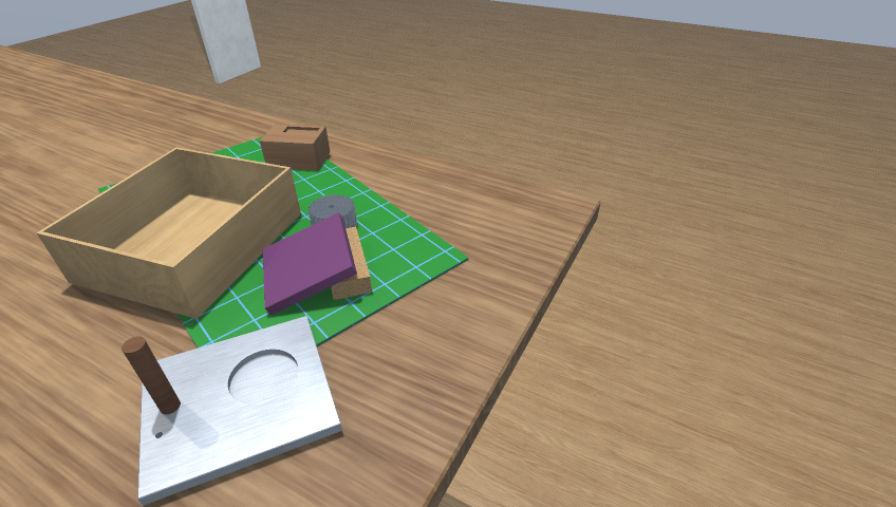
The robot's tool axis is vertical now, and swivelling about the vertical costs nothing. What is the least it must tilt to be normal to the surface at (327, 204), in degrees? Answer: 2
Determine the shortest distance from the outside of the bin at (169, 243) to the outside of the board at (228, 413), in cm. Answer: 4
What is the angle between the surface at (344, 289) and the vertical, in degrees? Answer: 0
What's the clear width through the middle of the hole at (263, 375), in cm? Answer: 5
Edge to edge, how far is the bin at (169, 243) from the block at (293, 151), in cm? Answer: 7
